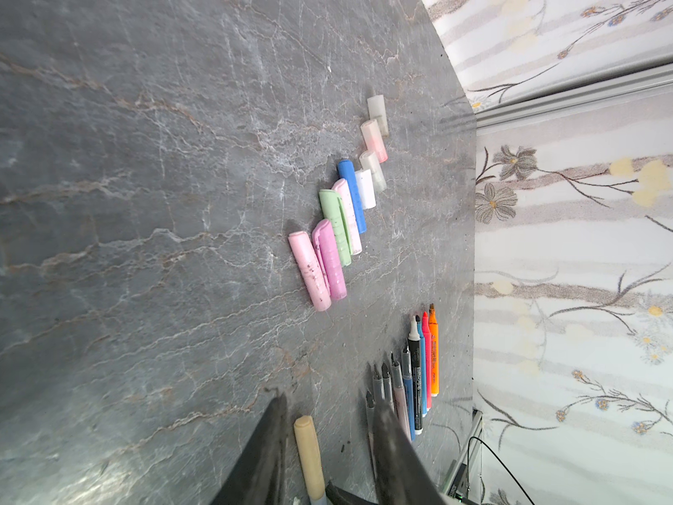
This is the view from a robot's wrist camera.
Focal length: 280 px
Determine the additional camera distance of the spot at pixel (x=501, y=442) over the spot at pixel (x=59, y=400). 64 centimeters
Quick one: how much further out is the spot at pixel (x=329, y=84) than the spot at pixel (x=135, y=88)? 11 centimeters
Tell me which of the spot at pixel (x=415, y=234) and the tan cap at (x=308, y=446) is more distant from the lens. the spot at pixel (x=415, y=234)
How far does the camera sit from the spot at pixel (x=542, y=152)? 70 centimeters
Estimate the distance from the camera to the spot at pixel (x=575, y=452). 65 centimeters
